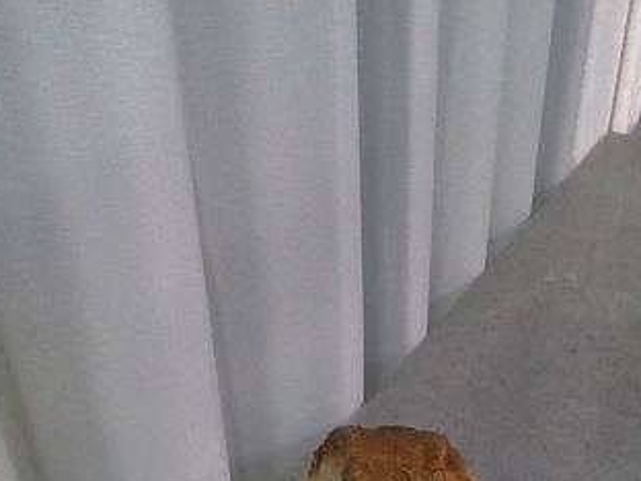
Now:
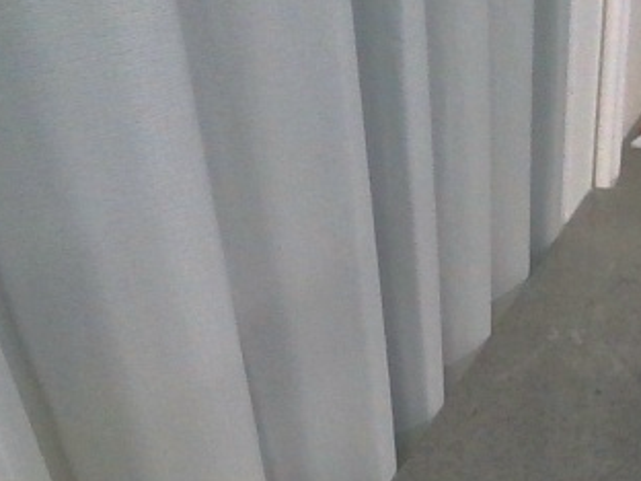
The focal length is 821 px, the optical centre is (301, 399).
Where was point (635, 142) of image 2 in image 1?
out of view
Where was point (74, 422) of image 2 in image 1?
[11, 302]
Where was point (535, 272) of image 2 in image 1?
[537, 212]
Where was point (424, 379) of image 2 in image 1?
[406, 306]
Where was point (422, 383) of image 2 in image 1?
[403, 310]
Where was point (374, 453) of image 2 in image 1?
[345, 378]
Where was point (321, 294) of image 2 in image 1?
[300, 197]
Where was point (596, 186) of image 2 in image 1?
[613, 130]
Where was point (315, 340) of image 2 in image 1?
[289, 247]
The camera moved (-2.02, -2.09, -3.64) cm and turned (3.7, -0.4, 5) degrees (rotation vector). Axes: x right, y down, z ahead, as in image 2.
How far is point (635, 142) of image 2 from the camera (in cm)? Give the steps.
In image 1: out of view, so can't triangulate
Depth: about 113.7 cm
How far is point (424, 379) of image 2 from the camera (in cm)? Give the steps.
In image 1: (406, 306)
Lens distortion: small
Without the rotation = (406, 306) rotated by (-3.7, 0.4, -5) degrees = (405, 350)
Parallax in y = 350 - 379 = -29 px
Pixels from centre = 350 - 399 = -49 px
Depth = (focal length * move down - pixels from centre * move ahead) / parallax = (821 * (-2.09) - (-49) * (-3.64)) / (-29) = (-1715.89 - 178.36) / (-29) = -1894.25 / (-29) = 65.3 cm
